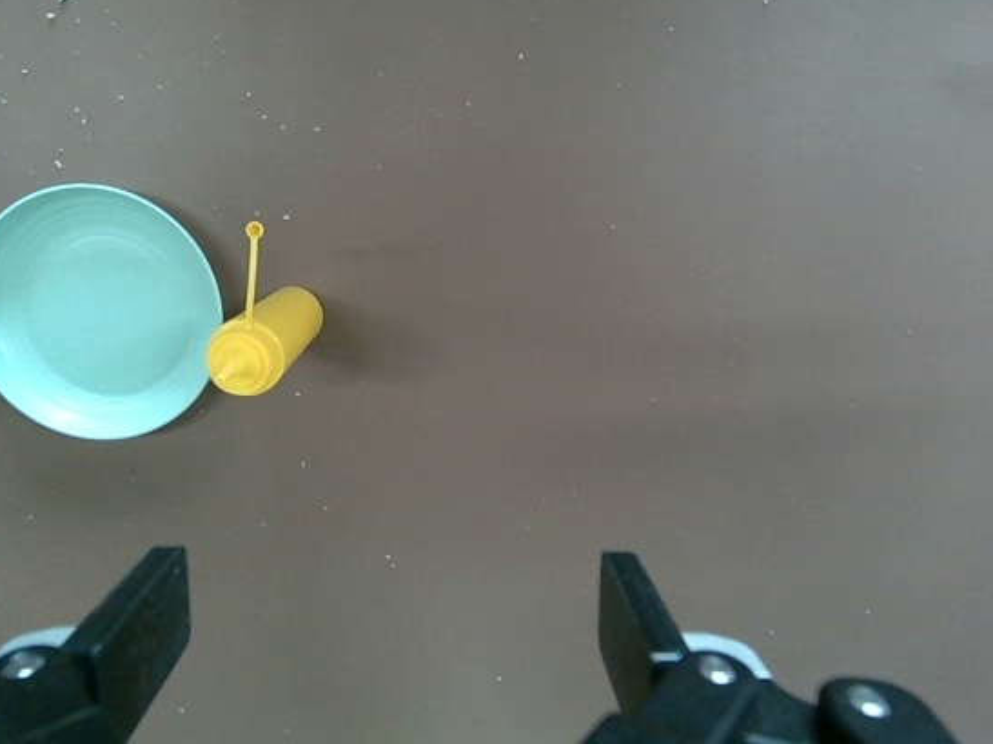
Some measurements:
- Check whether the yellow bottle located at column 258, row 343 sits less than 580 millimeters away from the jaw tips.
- yep
